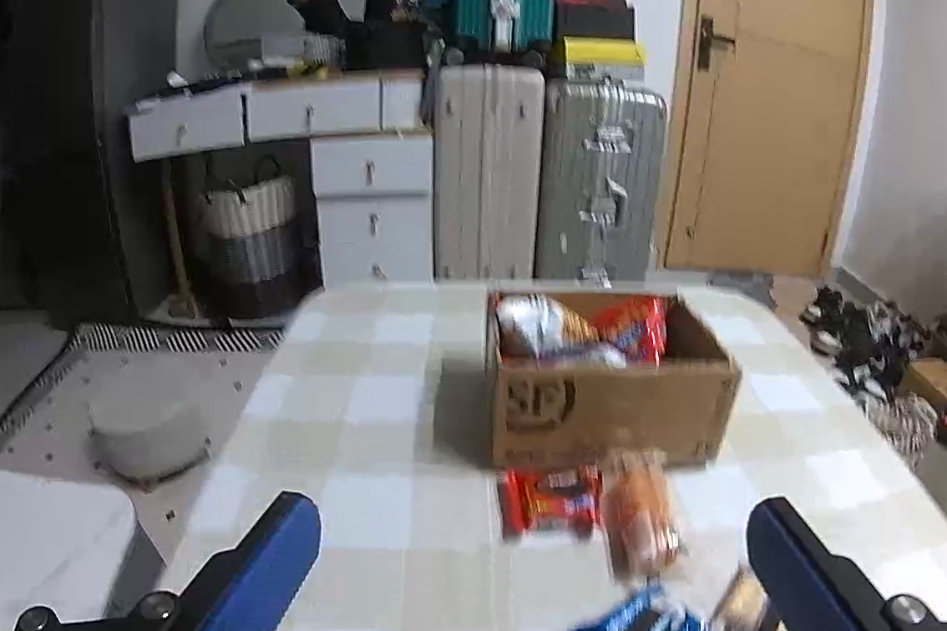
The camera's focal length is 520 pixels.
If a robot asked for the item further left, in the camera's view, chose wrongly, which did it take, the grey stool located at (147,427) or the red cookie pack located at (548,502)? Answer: the red cookie pack
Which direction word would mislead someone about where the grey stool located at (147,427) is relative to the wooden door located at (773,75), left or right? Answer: right
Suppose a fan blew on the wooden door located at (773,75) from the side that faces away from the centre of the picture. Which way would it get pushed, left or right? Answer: left
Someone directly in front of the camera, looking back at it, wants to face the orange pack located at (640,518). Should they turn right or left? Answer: left
